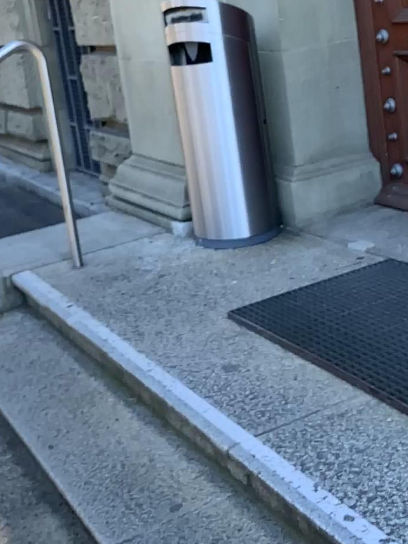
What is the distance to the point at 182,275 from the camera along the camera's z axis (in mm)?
3692

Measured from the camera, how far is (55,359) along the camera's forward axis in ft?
11.4

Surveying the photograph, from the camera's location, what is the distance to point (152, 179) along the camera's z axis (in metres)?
4.50

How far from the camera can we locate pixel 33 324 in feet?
12.6

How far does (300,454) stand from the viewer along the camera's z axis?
2.29 metres

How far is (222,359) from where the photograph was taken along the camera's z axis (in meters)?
2.87

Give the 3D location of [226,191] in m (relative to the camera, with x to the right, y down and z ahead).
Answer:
(0.09, -0.33, 3.85)

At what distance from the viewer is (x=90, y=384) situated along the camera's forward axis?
3.17 m

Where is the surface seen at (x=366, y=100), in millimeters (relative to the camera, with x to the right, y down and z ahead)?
(713, -749, 4054)

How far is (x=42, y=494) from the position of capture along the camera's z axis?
286 centimetres

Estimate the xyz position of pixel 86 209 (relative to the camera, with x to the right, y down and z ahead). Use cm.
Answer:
(-60, -32, 477)

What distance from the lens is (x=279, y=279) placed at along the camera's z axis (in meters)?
3.48
